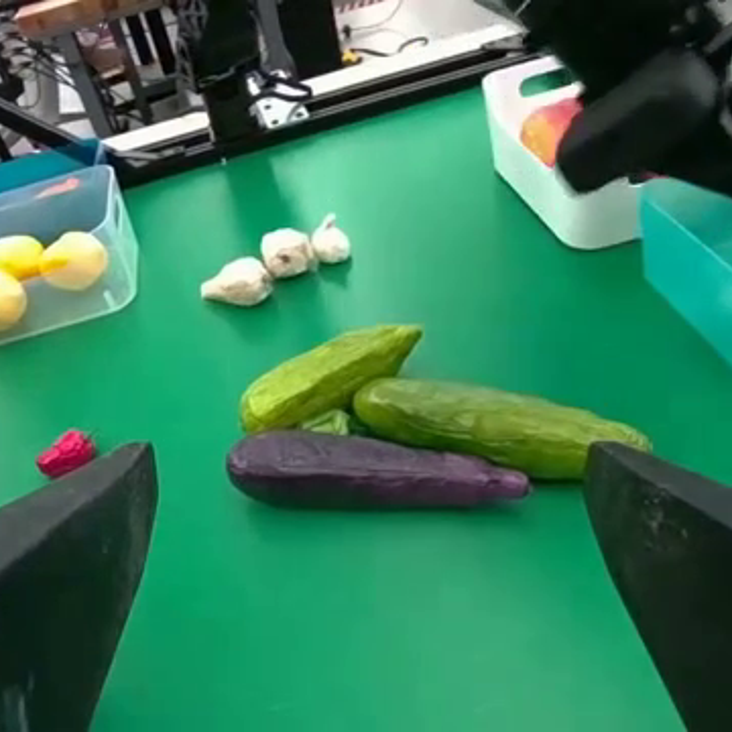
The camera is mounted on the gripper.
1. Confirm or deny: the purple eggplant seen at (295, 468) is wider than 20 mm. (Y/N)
Y.
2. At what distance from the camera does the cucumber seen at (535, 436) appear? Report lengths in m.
I'd estimate 0.367 m.
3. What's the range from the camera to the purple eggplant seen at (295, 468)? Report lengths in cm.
Close to 37.4 cm.
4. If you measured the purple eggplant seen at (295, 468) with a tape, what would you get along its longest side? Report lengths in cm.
About 15.6 cm, I think.
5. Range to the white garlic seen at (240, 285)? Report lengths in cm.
It's 56.4 cm away.
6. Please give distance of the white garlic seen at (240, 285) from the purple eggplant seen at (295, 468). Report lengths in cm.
About 23.4 cm.
